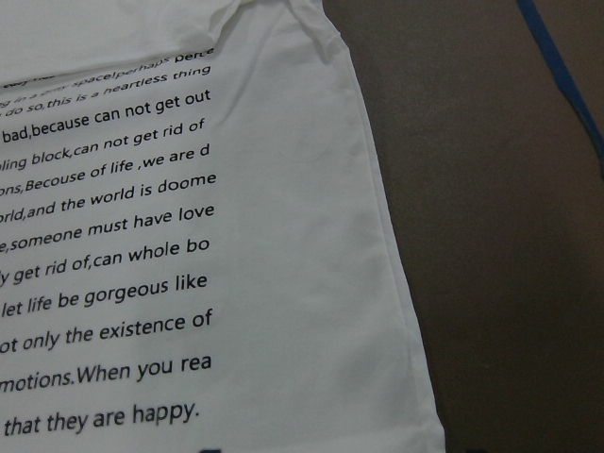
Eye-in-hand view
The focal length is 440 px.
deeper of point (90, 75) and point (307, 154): point (90, 75)
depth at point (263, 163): 27.1 cm
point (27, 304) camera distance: 25.9 cm
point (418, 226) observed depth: 23.6 cm
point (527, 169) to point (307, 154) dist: 12.4 cm
